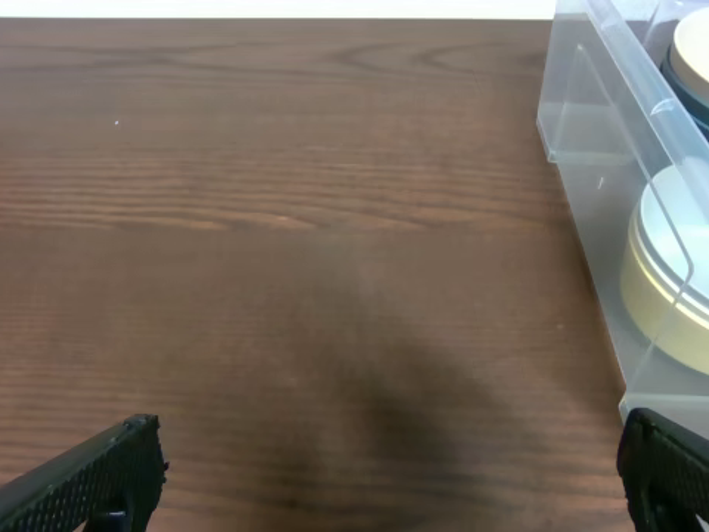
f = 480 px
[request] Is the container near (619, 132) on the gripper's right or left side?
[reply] Right!
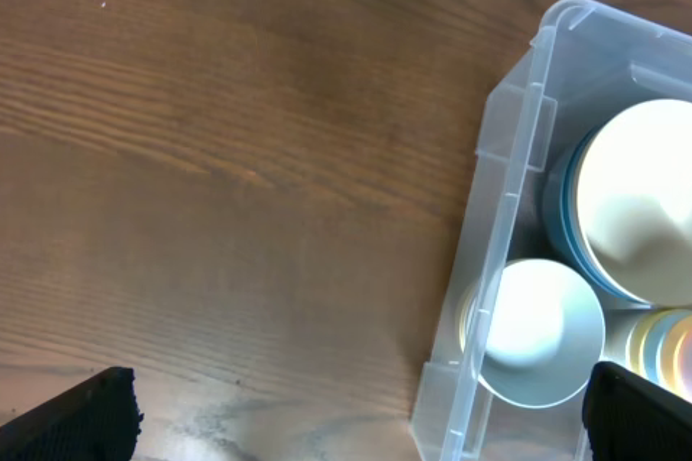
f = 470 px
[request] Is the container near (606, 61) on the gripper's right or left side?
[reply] Right!
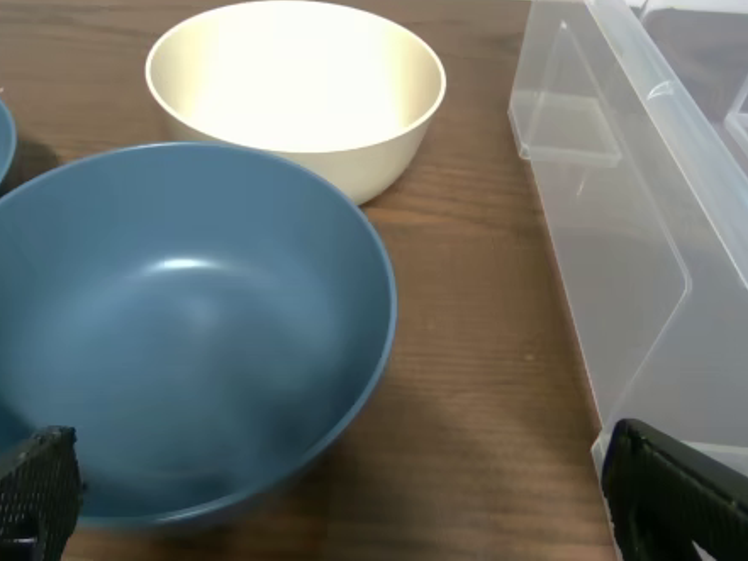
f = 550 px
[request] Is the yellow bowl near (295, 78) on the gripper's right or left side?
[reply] Left!
